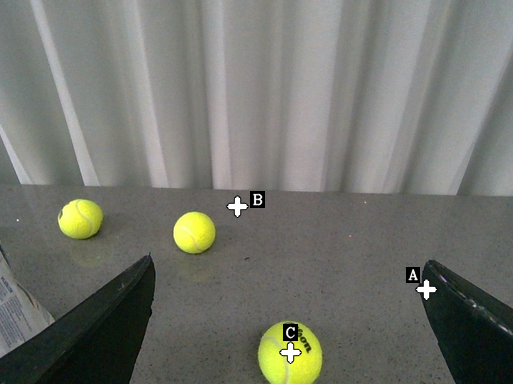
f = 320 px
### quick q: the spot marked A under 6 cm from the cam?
Nope

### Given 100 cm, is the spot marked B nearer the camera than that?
Yep

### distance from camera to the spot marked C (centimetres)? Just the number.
32.0

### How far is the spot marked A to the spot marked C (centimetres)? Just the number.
25.8

